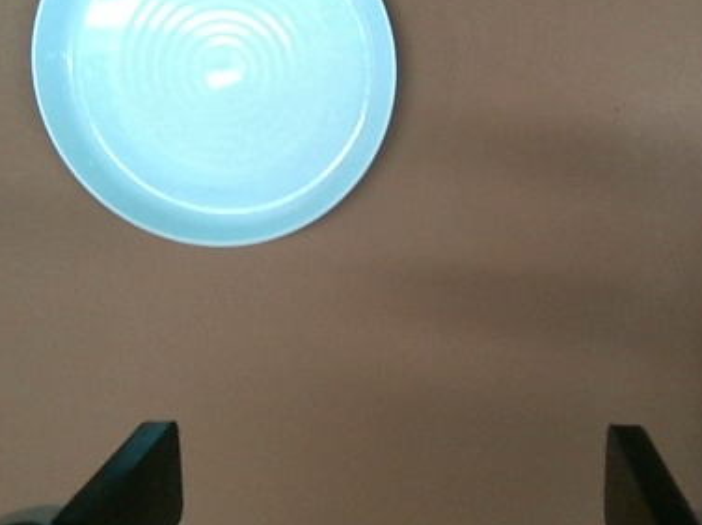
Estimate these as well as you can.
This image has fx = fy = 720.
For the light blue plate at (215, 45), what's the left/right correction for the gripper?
It's 10.9 centimetres left.
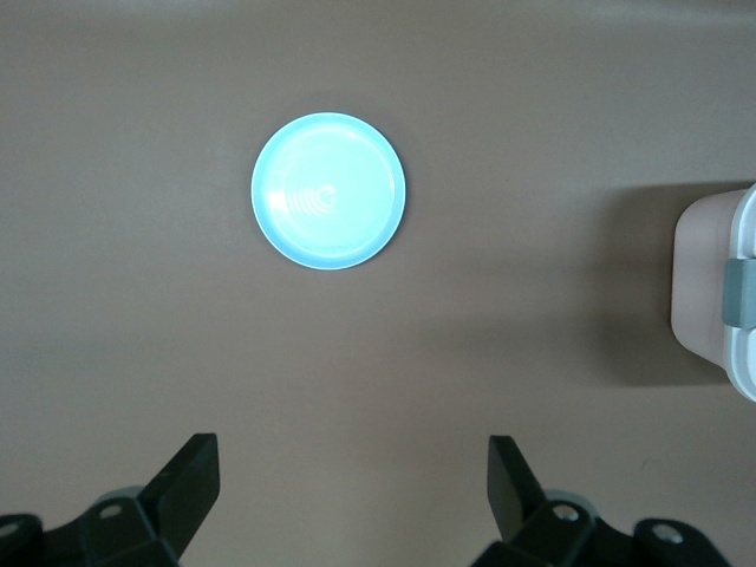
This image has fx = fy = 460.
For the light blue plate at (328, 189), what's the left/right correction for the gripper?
It's 5.5 centimetres left.
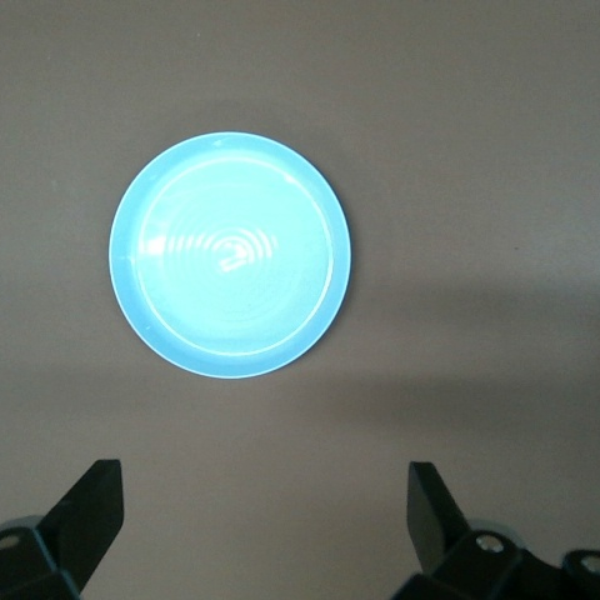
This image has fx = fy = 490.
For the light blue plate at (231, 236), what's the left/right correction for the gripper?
It's 3.9 centimetres left.
